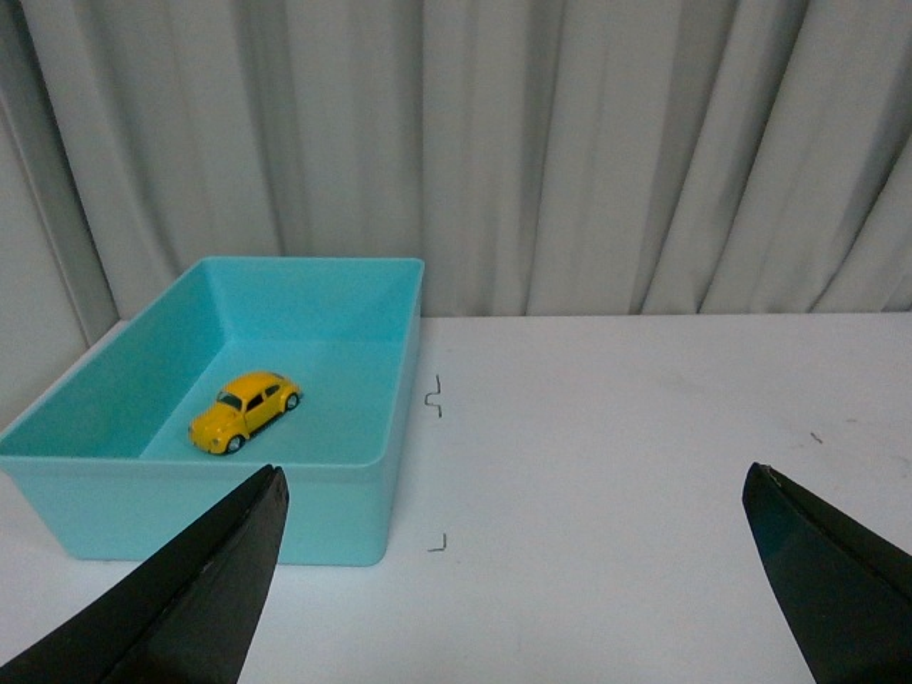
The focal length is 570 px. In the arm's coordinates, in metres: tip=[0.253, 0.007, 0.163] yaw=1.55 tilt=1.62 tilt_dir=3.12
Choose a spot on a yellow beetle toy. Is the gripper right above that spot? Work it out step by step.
Yellow beetle toy: pixel (244, 408)
Spot straight below the gripper: below the image
Error right in the image ≈ -0.178 m
Error up in the image ≈ 0.316 m
Image right, in the arm's axes = (cos(yaw), sin(yaw)) = (cos(1.55), sin(1.55)) = (0.021, 1.000)
Image up, in the arm's axes = (-sin(yaw), cos(yaw)) = (-1.000, 0.021)
Move = error right × image right + error up × image up = -0.178 × (0.021, 1.000) + 0.316 × (-1.000, 0.021) = (-0.320, -0.171) m
New position = tip + move = (0.253, 0.007) + (-0.320, -0.171) = (-0.067, -0.164) m
Length of the move = √((-0.320)² + (-0.171)²) = 0.363 m
Lined up (within 0.02 m)? 0.363 ≥ 0.02, so no
